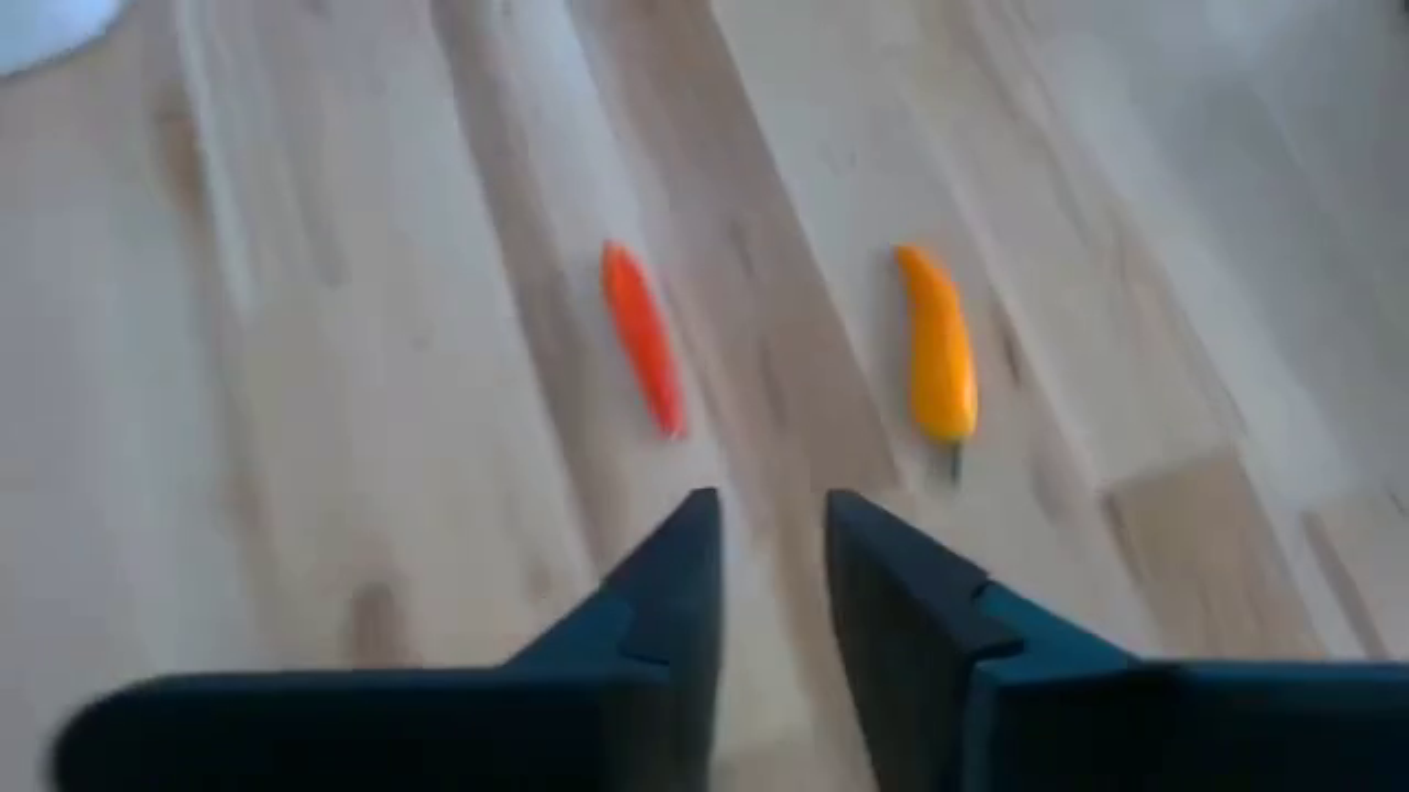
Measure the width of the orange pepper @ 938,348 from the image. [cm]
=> Approximately 1.7 cm.
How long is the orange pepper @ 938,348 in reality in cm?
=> Around 6.3 cm, longest side.
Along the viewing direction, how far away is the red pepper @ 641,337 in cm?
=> Around 19.9 cm.
